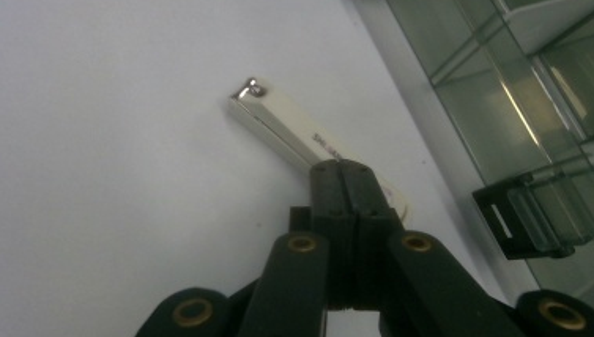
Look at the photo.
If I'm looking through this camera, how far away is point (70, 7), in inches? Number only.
4.6
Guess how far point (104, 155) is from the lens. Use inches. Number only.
4.2
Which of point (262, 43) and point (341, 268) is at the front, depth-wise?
point (341, 268)
